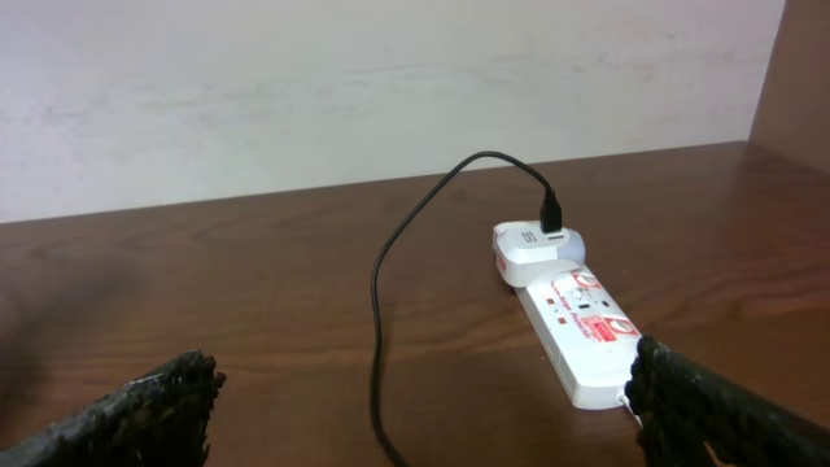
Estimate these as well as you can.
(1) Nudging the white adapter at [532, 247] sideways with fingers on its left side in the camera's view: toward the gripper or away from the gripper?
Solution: away from the gripper
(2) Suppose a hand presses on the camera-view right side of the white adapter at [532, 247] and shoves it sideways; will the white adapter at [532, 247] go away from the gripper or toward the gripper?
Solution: toward the gripper
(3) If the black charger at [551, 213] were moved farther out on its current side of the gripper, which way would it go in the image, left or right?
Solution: right
